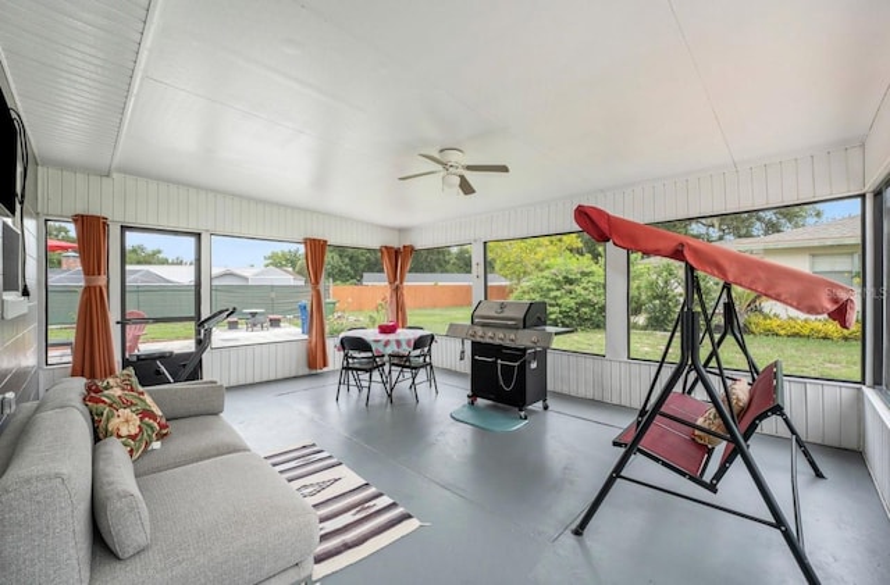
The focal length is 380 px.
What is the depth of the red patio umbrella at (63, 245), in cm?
402.0
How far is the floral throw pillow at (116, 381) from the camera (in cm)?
234.8
